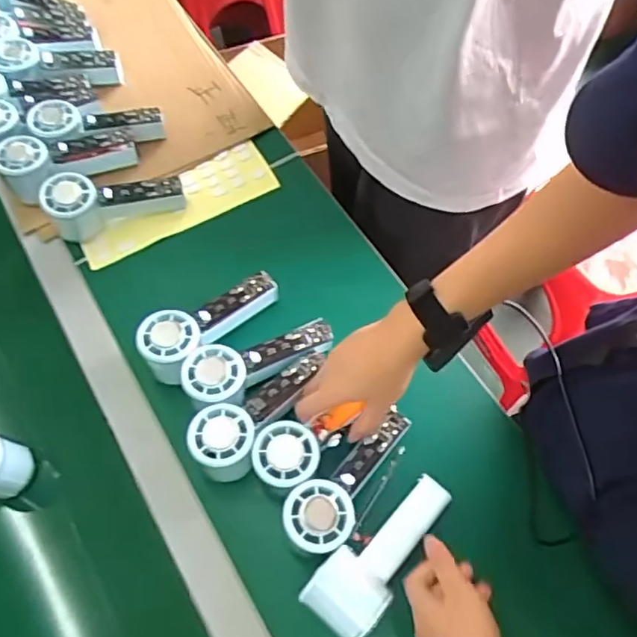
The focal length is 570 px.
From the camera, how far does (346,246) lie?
2.143ft

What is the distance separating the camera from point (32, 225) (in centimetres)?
64.9

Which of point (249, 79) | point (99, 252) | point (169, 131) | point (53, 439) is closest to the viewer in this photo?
point (99, 252)

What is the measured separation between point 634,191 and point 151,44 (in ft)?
2.147

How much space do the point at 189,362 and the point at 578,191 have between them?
1.133 feet

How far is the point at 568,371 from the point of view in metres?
0.447

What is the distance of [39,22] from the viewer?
731 millimetres

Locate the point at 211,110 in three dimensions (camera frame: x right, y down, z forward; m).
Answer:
(-0.133, -0.258, 0.720)

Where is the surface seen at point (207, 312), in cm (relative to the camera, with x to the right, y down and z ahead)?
(-10.7, -0.6, 55.2)

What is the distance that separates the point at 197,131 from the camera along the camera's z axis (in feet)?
2.337

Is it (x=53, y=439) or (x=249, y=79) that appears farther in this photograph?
(x=249, y=79)

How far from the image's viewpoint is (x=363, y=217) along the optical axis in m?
0.726

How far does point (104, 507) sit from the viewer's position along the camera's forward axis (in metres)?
1.010

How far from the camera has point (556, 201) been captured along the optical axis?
0.405 metres

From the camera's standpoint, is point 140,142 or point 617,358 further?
point 140,142

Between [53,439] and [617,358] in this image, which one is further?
[53,439]

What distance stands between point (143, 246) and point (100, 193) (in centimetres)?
7.0

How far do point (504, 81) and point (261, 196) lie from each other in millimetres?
284

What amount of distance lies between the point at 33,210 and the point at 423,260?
0.464m

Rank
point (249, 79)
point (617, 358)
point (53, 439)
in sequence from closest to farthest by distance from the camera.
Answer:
point (617, 358) → point (53, 439) → point (249, 79)

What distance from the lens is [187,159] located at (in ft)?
2.297

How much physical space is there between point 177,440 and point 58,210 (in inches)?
10.54

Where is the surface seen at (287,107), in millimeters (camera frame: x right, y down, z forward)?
(-72, -482, 1325)
